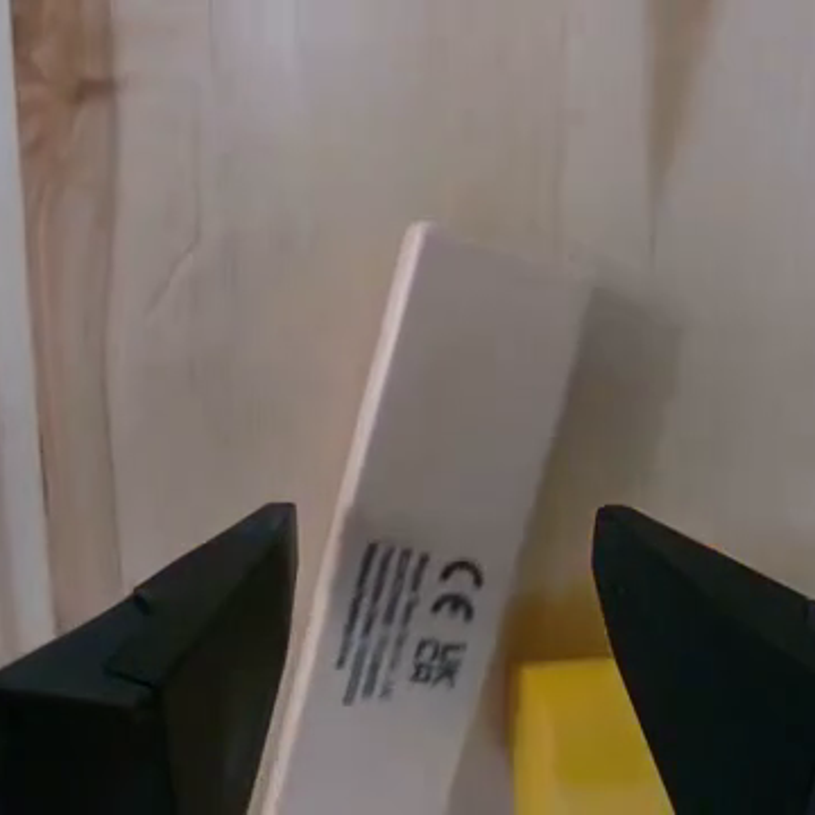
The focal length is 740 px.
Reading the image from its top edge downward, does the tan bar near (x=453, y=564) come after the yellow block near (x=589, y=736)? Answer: No.
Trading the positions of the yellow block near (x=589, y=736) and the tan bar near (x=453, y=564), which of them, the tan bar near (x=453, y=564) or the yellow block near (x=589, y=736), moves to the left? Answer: The yellow block.
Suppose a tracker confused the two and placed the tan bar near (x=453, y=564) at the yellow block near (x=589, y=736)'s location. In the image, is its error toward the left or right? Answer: Right.
